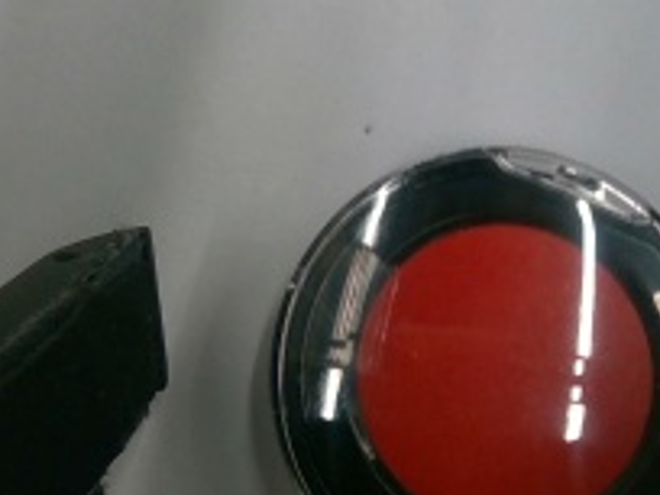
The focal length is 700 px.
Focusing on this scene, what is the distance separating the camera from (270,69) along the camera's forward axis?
117 millimetres

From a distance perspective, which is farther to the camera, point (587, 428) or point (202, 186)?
point (202, 186)

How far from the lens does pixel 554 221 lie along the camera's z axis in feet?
0.32

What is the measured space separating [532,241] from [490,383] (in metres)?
0.02

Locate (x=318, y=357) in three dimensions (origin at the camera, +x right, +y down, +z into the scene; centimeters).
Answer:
(-0.1, 1.5, 9.7)

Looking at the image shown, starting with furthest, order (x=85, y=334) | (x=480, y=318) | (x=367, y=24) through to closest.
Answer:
(x=367, y=24)
(x=480, y=318)
(x=85, y=334)

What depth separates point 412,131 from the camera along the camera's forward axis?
112 millimetres

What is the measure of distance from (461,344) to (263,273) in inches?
1.27

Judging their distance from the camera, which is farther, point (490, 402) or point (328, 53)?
point (328, 53)

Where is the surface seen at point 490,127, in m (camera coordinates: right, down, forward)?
(0.026, -0.019, 0.110)

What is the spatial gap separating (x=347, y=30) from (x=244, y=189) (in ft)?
0.10

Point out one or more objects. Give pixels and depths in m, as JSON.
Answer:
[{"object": "red disc", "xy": [503, 373], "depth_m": 0.094}]

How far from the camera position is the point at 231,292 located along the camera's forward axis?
0.359ft

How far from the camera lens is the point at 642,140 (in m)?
0.11

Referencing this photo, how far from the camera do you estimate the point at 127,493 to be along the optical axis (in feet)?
0.34

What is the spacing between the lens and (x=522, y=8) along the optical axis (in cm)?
11.4

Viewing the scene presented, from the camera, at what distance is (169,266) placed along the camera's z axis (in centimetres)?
11.1

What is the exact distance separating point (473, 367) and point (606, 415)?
0.062ft
